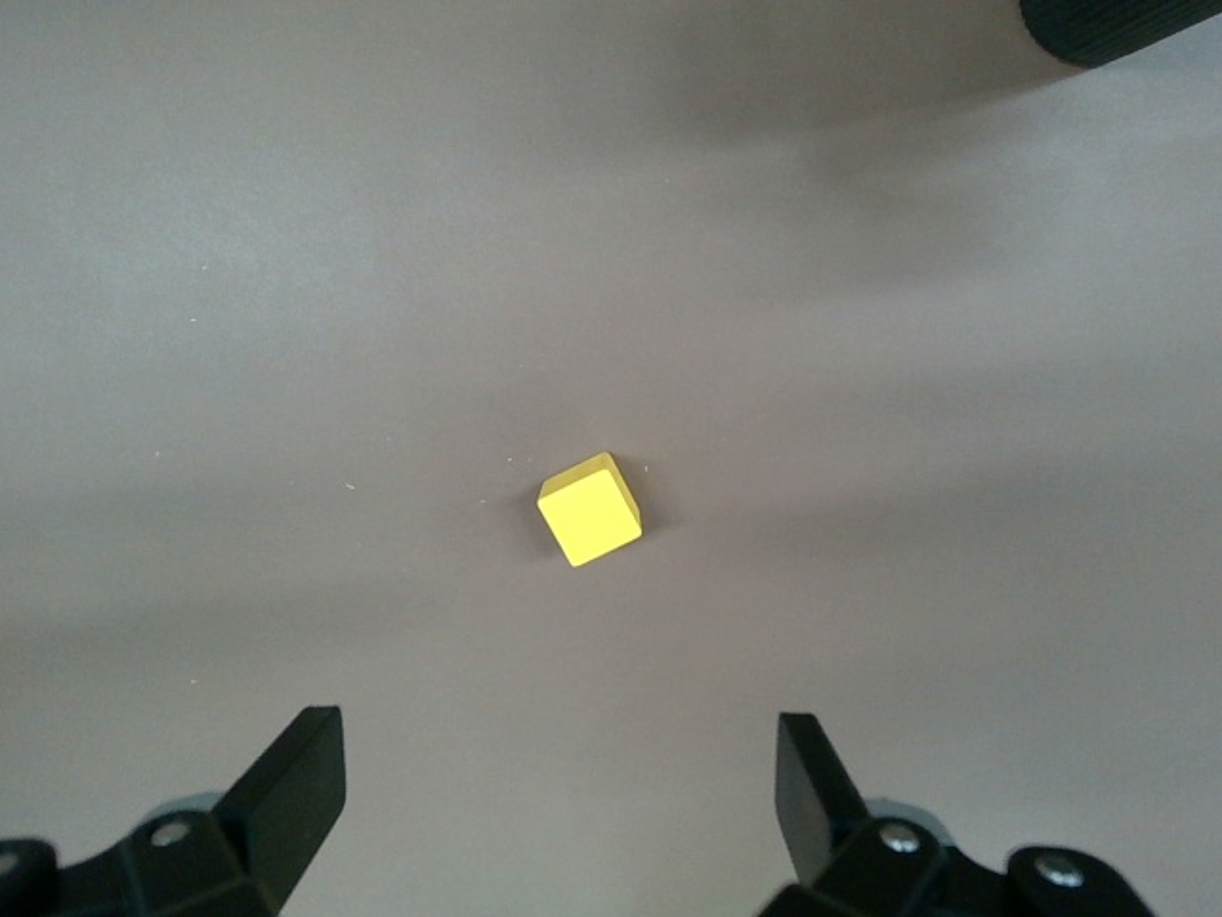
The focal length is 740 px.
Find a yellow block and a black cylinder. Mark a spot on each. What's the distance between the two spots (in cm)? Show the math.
Yellow block: pixel (587, 505), depth ≈ 45.2 cm
Black cylinder: pixel (1089, 33), depth ≈ 40.0 cm
Difference across the image ≈ 37.9 cm
Depth difference = 45.2 - 40.0 = 5.2 cm
Straight-line distance = √(difference across the image² + depth difference²) = √(37.9² + 5.2²) = 38.3 cm
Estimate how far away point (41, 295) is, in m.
0.469
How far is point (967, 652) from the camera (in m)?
0.530
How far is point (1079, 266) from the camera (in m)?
0.467
